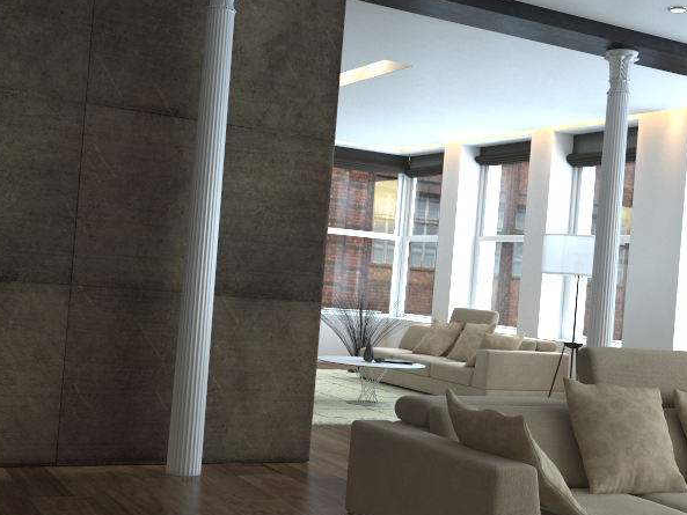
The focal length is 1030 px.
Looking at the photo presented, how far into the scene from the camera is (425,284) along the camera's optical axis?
14.2 metres

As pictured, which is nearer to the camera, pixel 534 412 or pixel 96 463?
pixel 534 412

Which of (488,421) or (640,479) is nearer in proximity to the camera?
(488,421)

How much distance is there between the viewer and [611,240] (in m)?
7.06

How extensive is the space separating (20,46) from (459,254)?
27.2 feet

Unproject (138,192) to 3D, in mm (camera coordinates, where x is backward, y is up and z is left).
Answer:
(-5848, 366, 1157)

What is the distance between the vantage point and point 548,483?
3420 millimetres

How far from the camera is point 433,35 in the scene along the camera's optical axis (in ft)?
24.8

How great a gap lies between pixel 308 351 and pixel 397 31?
262 centimetres

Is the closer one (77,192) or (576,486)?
(576,486)

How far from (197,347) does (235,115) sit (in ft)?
4.63

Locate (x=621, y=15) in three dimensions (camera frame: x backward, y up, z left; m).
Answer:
(-6.61, 1.56, -1.80)

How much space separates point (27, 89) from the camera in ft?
18.3

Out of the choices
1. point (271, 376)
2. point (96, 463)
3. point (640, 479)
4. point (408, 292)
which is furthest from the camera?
point (408, 292)

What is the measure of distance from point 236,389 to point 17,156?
182cm

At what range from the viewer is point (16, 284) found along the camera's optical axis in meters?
5.55

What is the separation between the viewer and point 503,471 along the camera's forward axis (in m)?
3.29

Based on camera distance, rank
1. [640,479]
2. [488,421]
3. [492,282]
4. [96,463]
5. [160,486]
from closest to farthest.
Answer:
[488,421], [640,479], [160,486], [96,463], [492,282]

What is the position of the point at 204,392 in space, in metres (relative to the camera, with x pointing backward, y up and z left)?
(-5.74, -0.76, 0.77)

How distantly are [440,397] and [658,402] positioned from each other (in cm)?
96

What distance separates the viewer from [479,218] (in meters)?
13.2

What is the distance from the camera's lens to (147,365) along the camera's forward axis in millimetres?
5887

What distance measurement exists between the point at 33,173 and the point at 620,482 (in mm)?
3448
